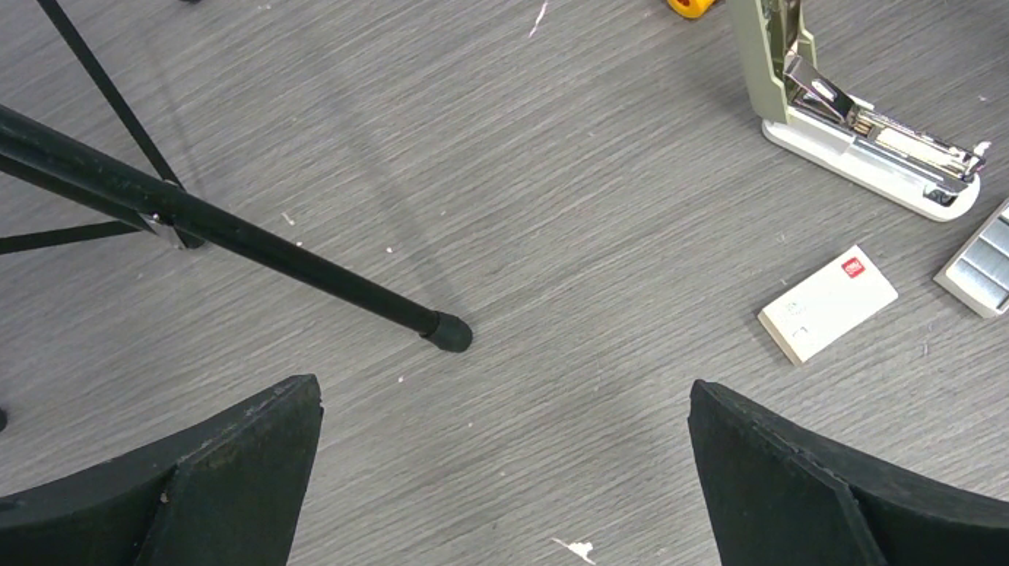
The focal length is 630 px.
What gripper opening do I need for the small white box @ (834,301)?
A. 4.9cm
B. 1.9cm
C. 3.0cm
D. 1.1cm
C
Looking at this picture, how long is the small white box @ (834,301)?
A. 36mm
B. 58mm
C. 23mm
B
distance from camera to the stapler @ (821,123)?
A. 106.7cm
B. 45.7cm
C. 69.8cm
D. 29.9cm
D
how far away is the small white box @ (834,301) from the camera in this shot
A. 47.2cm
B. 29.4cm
B
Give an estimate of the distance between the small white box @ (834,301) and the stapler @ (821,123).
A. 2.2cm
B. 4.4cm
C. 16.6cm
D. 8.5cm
D
